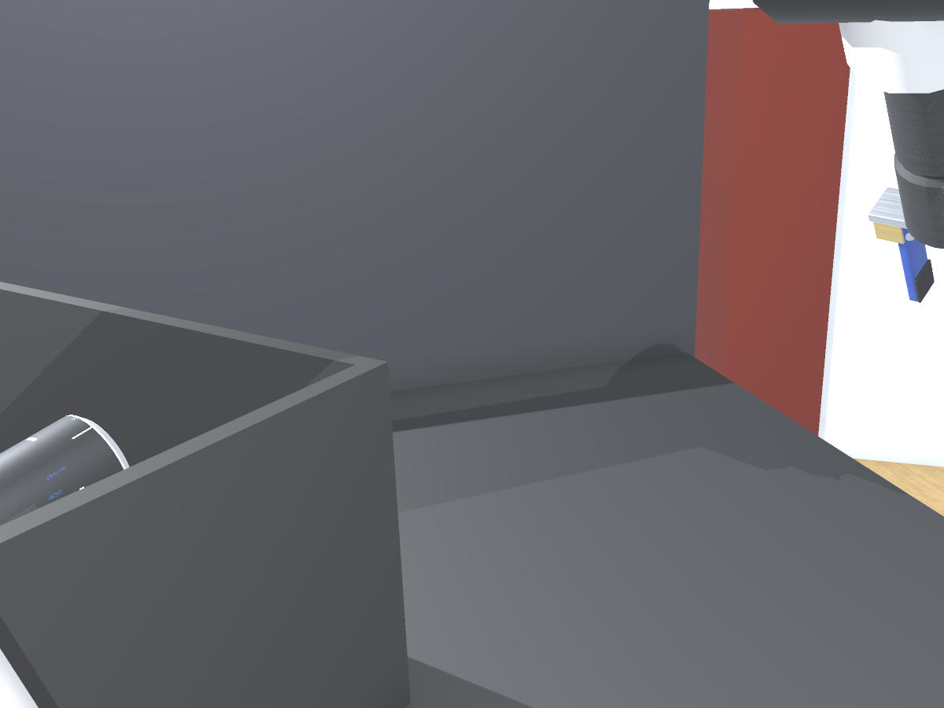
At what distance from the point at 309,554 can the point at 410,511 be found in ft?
1.10

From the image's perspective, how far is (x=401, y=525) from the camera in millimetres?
808

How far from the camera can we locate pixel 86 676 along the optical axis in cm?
39.6

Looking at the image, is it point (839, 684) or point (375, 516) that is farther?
point (839, 684)

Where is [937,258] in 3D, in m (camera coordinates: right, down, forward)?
(1.217, -0.250, 2.584)

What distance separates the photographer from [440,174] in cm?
103.8

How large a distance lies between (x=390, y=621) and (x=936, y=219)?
0.36 meters

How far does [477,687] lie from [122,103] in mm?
641

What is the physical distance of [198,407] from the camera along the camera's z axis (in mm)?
613

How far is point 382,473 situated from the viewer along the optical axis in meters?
0.54

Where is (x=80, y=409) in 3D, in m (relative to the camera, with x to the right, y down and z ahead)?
(-0.274, 0.039, 0.691)

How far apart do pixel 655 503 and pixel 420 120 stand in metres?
0.46

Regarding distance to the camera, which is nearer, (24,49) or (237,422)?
(237,422)

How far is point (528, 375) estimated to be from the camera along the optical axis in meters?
1.13

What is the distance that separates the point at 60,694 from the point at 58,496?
0.09 metres

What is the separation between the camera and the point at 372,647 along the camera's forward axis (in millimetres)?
557

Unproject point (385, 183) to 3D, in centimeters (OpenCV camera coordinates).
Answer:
(-8.9, -17.7, 102.6)

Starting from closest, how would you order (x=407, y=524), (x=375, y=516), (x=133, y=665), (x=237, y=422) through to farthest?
1. (x=133, y=665)
2. (x=237, y=422)
3. (x=375, y=516)
4. (x=407, y=524)

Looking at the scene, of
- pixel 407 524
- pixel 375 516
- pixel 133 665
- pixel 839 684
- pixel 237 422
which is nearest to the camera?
pixel 133 665

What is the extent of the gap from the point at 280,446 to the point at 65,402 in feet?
0.99

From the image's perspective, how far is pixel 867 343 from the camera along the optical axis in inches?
106.64

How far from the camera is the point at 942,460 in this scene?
9.016 ft

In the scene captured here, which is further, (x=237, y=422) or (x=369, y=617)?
(x=369, y=617)
